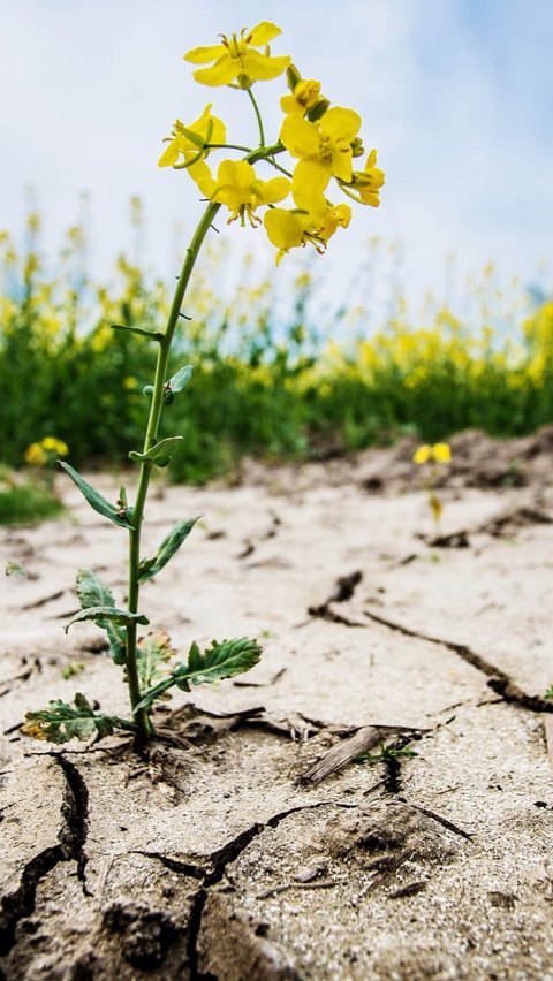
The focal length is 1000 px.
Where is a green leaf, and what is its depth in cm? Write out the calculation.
Pixel: (206, 667)
Edges: (135, 706), (258, 645)
Span in pixels = √((258 - 135)² + (706 - 645)²) = 137 px
Real span ≈ 3.7 cm
Depth = focal length · real span / span in pixels = 1000 · 3.7 / 137 = 27.0 cm
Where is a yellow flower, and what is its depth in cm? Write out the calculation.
Pixel: (240, 58)
Edges: (194, 73), (288, 55)
Span in pixels = √((288 - 194)² + (73 - 55)²) = 96 px
Real span ≈ 2.2 cm
Depth = focal length · real span / span in pixels = 1000 · 2.2 / 96 = 22.9 cm
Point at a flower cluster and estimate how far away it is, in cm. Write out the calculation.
Pixel: (297, 136)
Edges: (198, 48), (336, 228)
Span in pixels = √((336 - 198)² + (228 - 48)²) = 227 px
Real span ≈ 5.1 cm
Depth = focal length · real span / span in pixels = 1000 · 5.1 / 227 = 22.5 cm
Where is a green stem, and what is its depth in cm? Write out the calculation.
Pixel: (149, 442)
Edges: (139, 746), (250, 152)
Span in pixels = √((250 - 139)² + (746 - 152)²) = 604 px
Real span ≈ 15.1 cm
Depth = focal length · real span / span in pixels = 1000 · 15.1 / 604 = 25.0 cm
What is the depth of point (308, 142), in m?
0.224
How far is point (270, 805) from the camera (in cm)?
25.2
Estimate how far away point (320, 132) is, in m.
0.226
